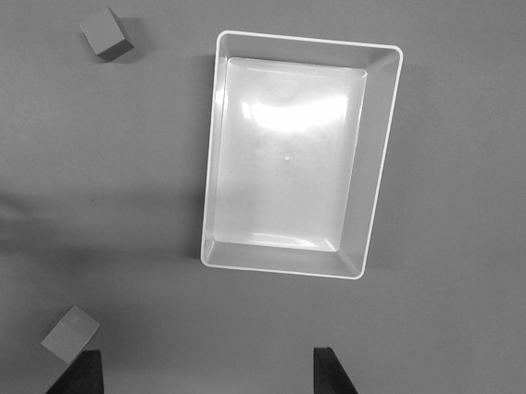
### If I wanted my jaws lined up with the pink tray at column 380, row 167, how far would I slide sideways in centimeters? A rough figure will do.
right 22

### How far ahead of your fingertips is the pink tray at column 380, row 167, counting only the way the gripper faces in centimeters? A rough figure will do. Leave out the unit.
34

